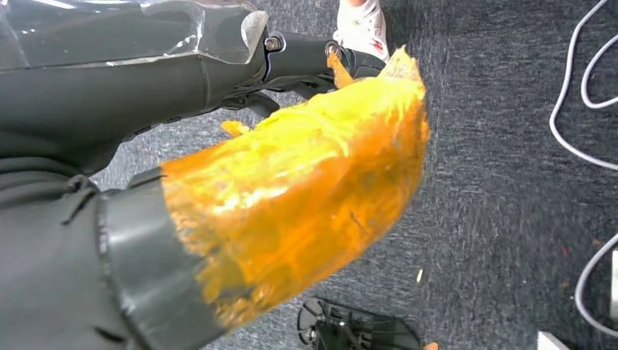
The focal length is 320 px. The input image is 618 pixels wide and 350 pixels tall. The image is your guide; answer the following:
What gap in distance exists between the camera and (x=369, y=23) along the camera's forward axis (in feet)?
2.094
